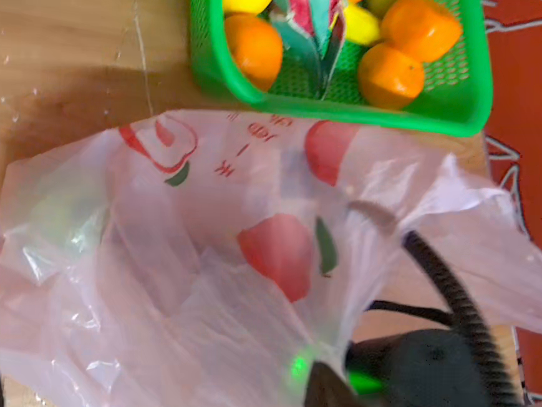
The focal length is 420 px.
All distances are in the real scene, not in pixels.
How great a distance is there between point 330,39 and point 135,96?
21.6 centimetres

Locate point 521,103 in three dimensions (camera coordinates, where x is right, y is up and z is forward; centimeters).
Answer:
(37.1, 15.3, 78.2)

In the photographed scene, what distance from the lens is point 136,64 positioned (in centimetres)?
36.9

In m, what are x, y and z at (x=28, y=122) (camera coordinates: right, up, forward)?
(-0.196, 0.061, 0.301)

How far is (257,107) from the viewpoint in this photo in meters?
0.339

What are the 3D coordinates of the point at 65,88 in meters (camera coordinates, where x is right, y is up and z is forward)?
(-0.174, 0.091, 0.322)

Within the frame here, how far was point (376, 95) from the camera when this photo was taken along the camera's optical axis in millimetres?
540

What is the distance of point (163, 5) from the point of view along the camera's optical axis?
0.391m

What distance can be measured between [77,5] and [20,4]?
0.050 metres

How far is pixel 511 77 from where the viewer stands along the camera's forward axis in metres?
0.789

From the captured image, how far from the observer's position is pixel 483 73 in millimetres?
554

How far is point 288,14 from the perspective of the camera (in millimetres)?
427

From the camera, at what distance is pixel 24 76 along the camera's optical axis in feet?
0.981

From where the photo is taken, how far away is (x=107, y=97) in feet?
1.142
